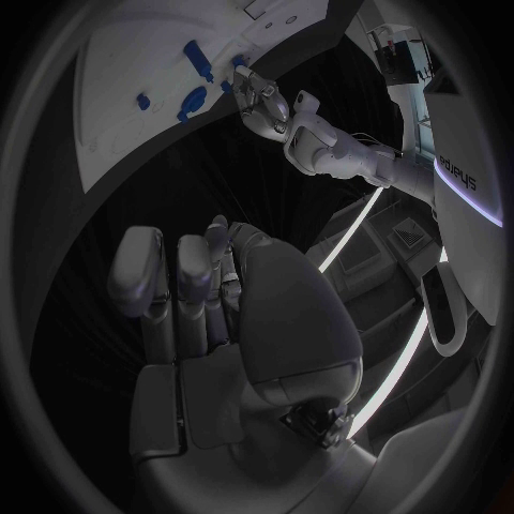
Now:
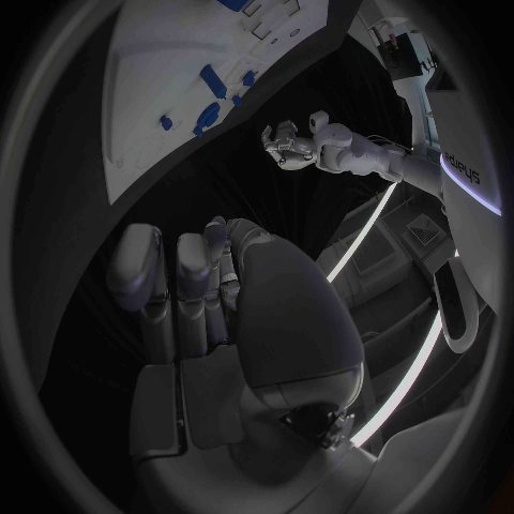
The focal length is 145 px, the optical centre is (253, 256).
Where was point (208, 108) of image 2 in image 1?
[193, 92]
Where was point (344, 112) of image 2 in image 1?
[336, 112]
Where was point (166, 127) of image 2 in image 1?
[143, 107]
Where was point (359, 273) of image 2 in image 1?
[344, 272]
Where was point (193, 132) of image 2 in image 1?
[177, 117]
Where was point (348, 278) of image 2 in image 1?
[333, 276]
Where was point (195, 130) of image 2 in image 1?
[179, 115]
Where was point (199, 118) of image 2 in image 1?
[184, 102]
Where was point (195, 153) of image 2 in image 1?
[180, 141]
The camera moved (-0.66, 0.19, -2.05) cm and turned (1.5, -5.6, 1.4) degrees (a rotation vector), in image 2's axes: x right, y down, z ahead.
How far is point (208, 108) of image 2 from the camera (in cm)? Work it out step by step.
Same point in image 1: (193, 92)
Lens distortion: too large to triangulate
Depth ~ 22.8 cm
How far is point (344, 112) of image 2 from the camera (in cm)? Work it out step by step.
Same point in image 1: (336, 112)
Lens distortion: too large to triangulate
Depth ~ 73.1 cm
